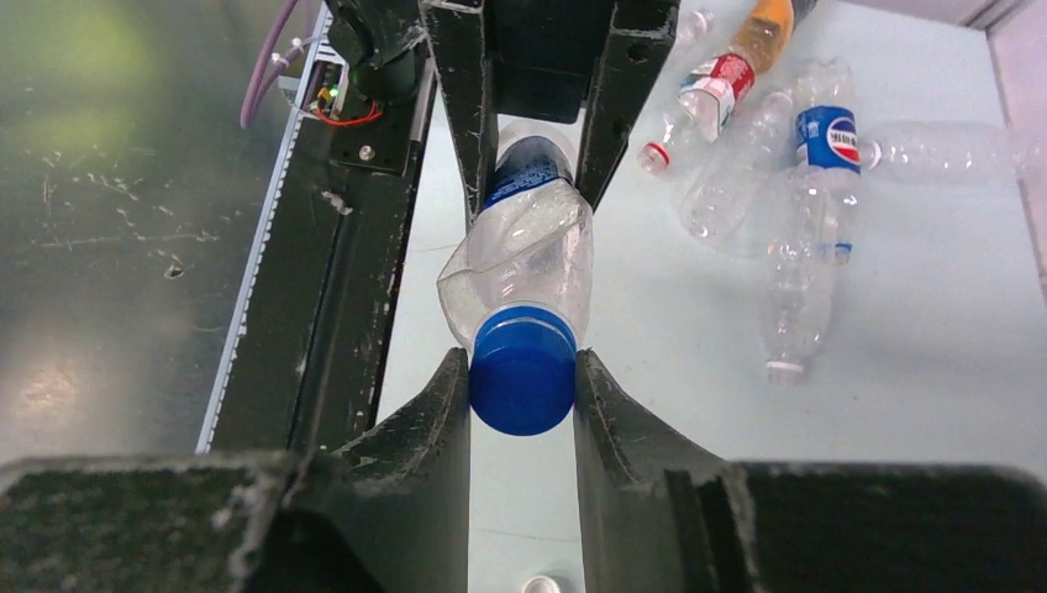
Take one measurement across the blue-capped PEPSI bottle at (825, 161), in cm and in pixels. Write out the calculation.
Actual span ≈ 5.8 cm
Edge pixels: (800, 164), (859, 159)
Apparent span = sqrt((859 - 800)^2 + (164 - 159)^2) = 59 px
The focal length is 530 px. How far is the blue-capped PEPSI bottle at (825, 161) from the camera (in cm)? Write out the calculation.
Depth = focal length * actual span / apparent span = 530 * 5.8 / 59 = 52.1 cm
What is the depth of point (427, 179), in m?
0.53
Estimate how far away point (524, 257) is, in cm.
18.7
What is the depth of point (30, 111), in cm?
48.4
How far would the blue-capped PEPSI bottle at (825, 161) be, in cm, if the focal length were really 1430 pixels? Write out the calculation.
Depth = focal length * actual span / apparent span = 1430 * 5.8 / 59 = 140.6 cm
